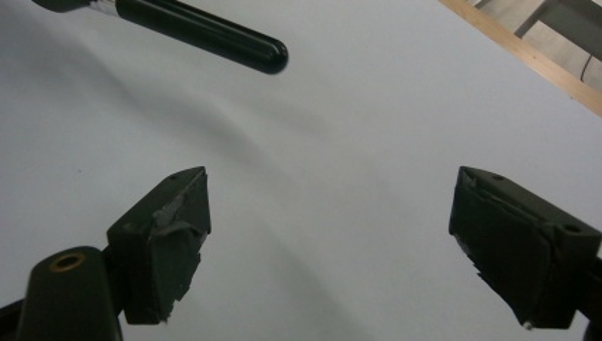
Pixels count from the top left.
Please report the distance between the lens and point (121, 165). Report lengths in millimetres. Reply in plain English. Relative to the camera, point (121, 165) sits at a depth of 161 mm.
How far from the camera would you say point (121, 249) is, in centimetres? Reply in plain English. Seen from the camera, point (121, 249) lies at a depth of 6 cm.
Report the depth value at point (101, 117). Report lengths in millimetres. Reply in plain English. Point (101, 117) is at a depth of 172 mm.
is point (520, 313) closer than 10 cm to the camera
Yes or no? Yes.
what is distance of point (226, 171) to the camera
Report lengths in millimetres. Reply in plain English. The camera is separated from point (226, 171) by 174 mm.
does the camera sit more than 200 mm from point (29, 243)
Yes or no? No.
